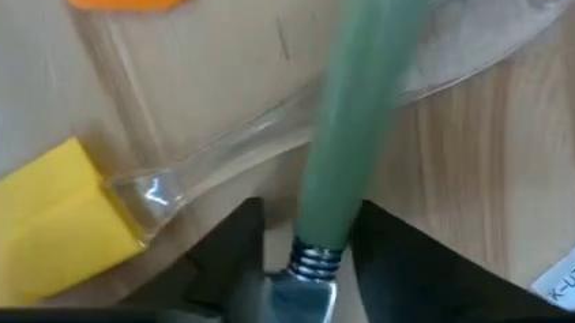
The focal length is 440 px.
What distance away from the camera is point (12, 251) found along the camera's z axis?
103mm

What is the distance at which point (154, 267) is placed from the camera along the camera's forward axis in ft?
0.366

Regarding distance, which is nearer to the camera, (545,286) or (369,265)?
(369,265)

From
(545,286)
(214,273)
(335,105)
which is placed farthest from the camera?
(545,286)

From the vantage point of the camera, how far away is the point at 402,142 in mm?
104

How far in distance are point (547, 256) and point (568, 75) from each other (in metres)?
0.045

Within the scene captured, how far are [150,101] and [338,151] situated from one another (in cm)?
4.4

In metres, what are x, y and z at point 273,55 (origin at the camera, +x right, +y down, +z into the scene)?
(-0.003, -0.024, 0.098)

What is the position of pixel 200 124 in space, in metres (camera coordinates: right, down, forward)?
(-0.020, -0.009, 0.102)

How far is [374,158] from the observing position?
9.4 centimetres

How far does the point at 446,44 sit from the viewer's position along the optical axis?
9.8 cm

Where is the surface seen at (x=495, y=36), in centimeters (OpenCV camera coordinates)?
(4.6, -2.8, 9.7)

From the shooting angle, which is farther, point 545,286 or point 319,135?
point 545,286

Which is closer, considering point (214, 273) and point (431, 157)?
point (214, 273)

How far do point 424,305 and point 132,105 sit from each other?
7.3 cm

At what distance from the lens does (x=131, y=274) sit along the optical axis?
112mm

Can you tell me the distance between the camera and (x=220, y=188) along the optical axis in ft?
0.349

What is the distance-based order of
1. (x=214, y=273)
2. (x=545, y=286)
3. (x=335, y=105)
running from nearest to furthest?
1. (x=214, y=273)
2. (x=335, y=105)
3. (x=545, y=286)

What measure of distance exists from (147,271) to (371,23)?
80 millimetres

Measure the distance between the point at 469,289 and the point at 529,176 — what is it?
0.054 metres

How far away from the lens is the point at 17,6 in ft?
0.306

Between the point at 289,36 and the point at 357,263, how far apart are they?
0.174 ft

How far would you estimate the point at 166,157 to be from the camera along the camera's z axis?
0.341 ft
